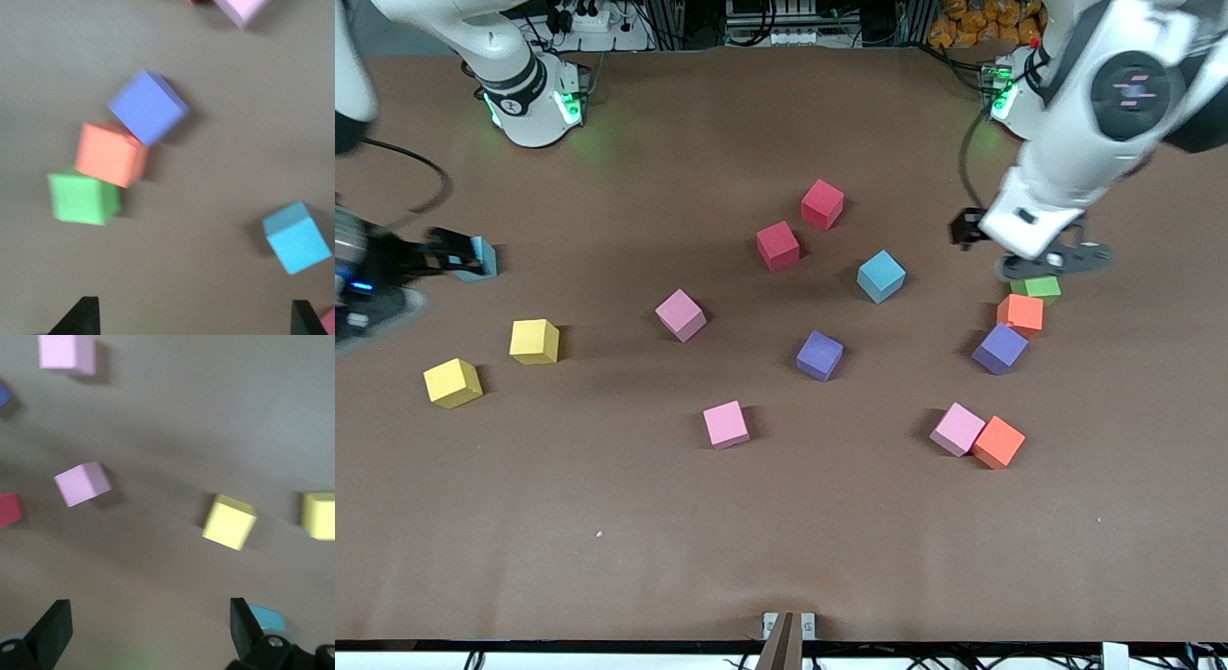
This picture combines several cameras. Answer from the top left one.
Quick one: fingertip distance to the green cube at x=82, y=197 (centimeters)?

~29.1 cm

